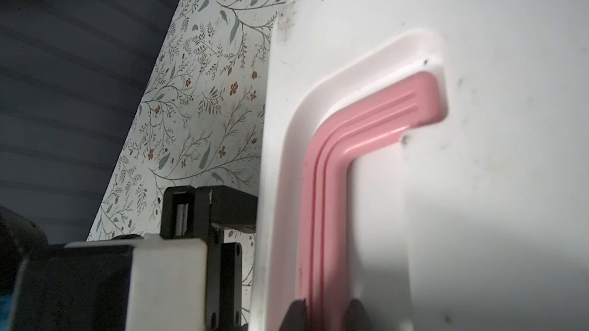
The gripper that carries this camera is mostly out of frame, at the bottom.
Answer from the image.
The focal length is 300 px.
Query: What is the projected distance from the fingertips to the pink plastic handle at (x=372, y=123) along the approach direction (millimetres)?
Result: roughly 31 millimetres
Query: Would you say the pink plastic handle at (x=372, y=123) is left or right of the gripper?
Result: right
